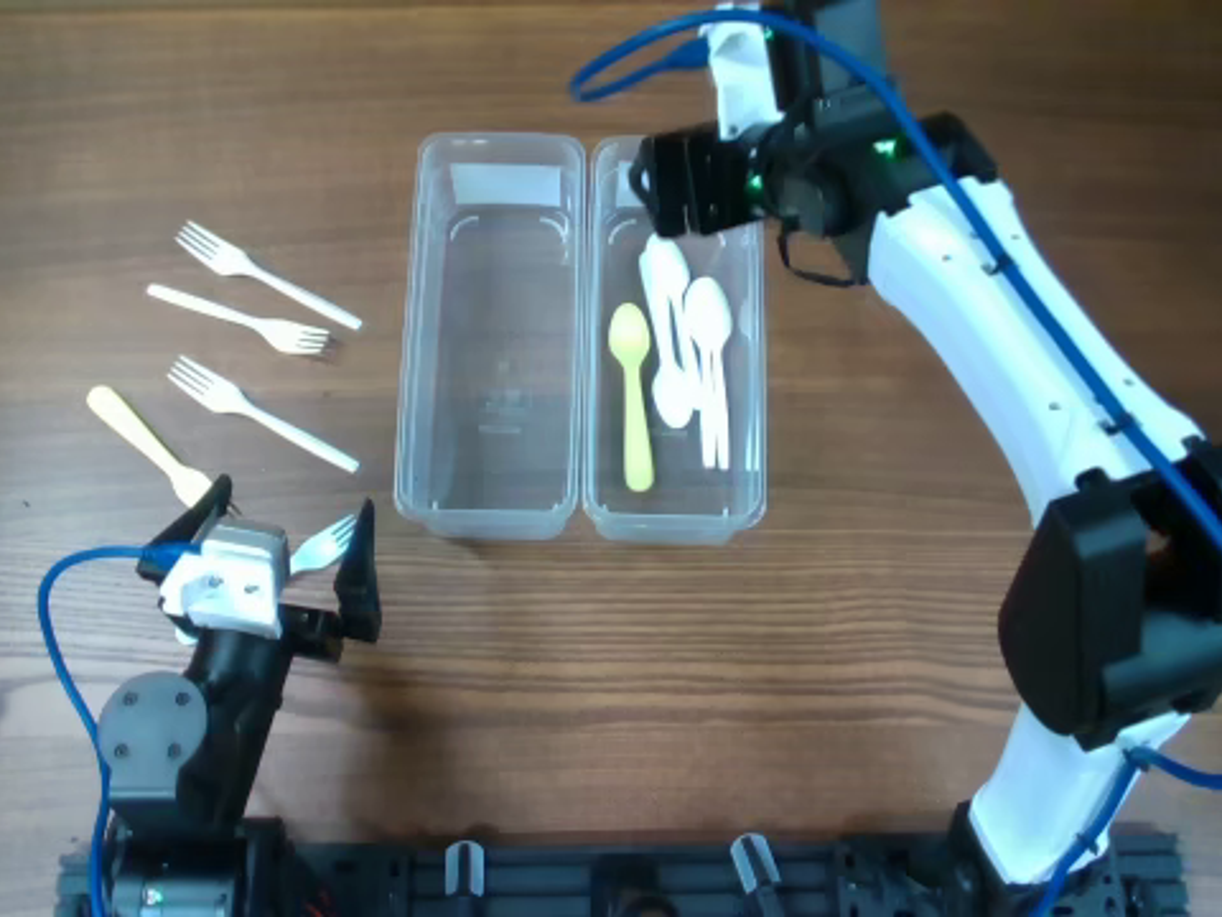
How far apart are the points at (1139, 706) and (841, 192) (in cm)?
27.8
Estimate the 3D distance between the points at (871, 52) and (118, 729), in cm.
52.7
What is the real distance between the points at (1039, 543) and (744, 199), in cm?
33.5
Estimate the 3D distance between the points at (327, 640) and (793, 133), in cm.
41.1
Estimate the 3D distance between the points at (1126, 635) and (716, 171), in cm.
38.8
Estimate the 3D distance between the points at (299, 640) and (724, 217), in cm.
37.5
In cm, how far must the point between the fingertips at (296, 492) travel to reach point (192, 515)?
6.7
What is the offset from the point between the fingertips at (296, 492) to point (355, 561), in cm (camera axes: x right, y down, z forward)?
4.8, 4.1, -4.9
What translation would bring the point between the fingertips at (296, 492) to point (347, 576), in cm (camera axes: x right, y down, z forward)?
4.5, 4.9, -5.9
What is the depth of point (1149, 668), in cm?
48.4
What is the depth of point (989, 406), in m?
0.533
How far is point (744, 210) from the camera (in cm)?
74.8
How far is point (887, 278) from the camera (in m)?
0.582
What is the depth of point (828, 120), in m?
0.620
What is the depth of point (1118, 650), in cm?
47.3
